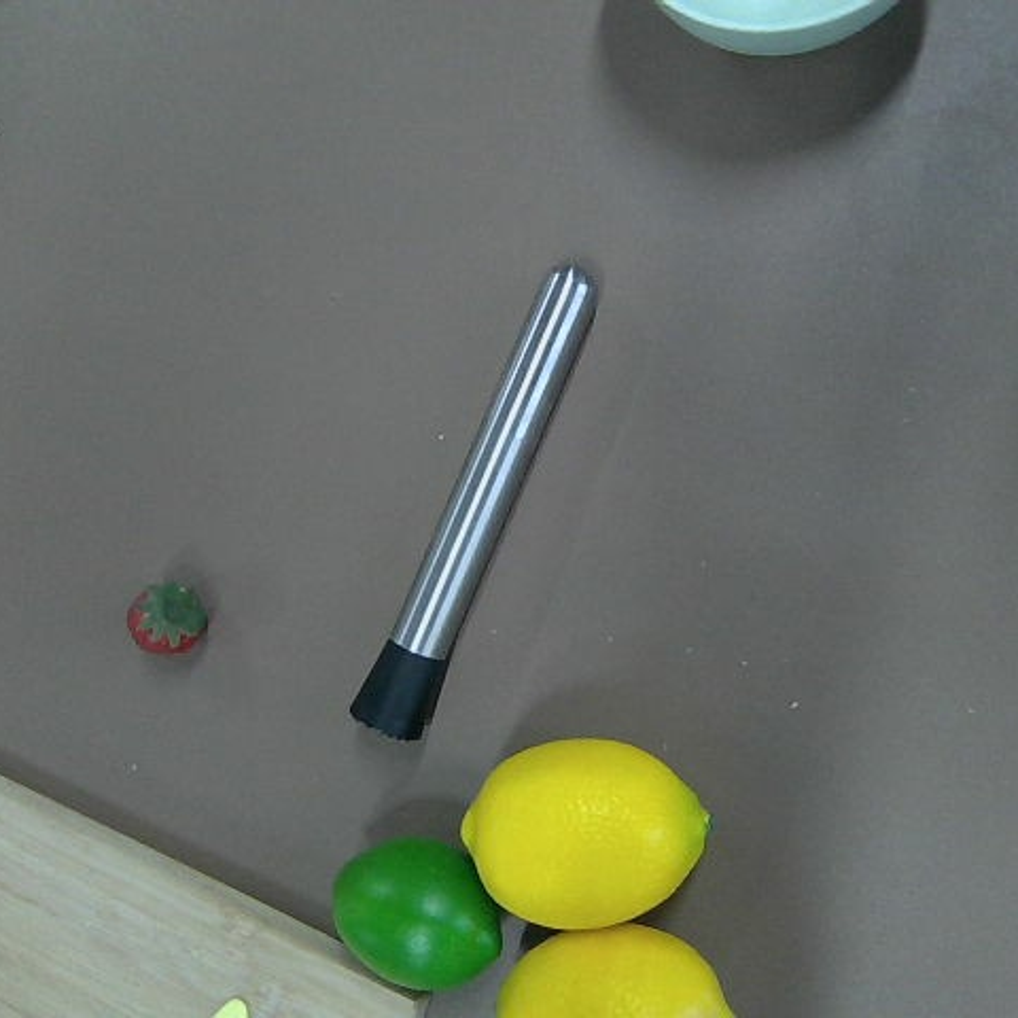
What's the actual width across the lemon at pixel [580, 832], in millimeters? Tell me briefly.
Looks like 75 mm.

